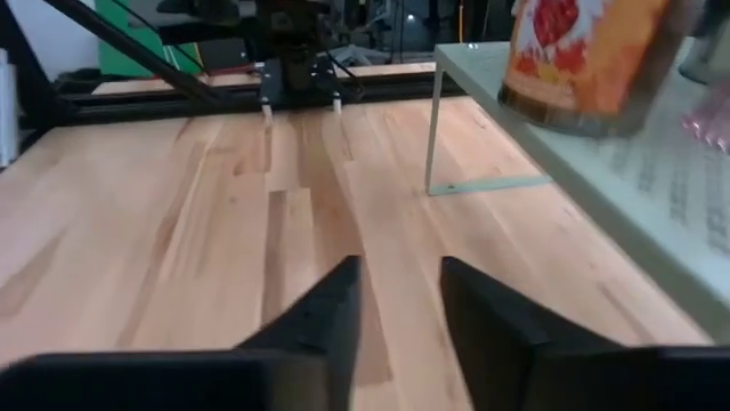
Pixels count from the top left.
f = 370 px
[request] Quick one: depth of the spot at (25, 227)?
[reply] 35.4 centimeters.
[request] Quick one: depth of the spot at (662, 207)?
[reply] 13.2 centimeters.
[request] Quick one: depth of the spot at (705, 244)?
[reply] 11.6 centimeters.
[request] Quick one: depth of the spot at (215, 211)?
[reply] 37.5 centimeters.
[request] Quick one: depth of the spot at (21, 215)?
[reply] 37.0 centimeters.
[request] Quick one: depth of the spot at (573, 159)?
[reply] 16.0 centimeters.
